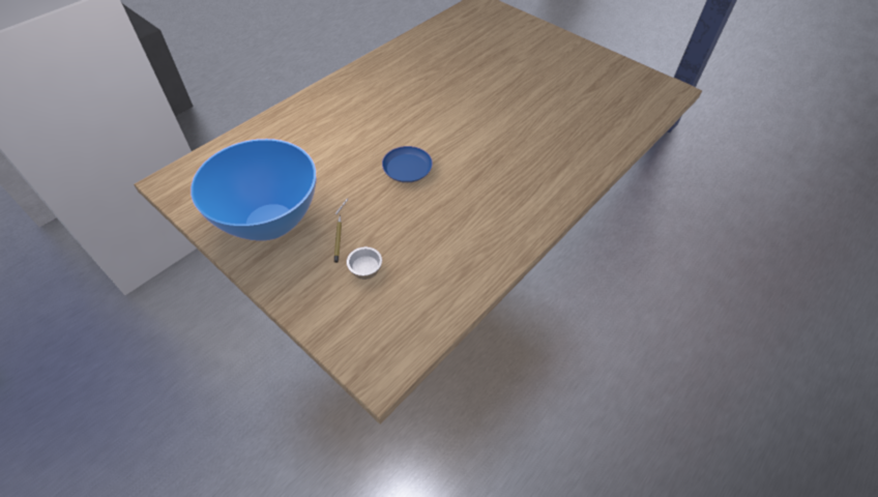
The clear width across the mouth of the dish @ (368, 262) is 6.5 cm.
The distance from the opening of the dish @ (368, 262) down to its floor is 2.0 cm.
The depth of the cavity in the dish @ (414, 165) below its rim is 1.7 cm.
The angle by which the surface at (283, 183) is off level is 55 deg.
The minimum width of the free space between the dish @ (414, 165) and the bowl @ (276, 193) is 19.0 cm.
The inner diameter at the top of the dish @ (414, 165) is 12.2 cm.
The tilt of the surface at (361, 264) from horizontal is 1 deg.
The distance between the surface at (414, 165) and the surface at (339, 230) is 27.2 cm.
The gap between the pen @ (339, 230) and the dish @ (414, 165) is 15.5 cm.
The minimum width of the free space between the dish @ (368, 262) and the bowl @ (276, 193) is 12.7 cm.
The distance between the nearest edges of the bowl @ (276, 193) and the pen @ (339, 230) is 7.5 cm.
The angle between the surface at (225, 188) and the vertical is 29 deg.
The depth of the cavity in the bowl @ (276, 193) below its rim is 13.4 cm.
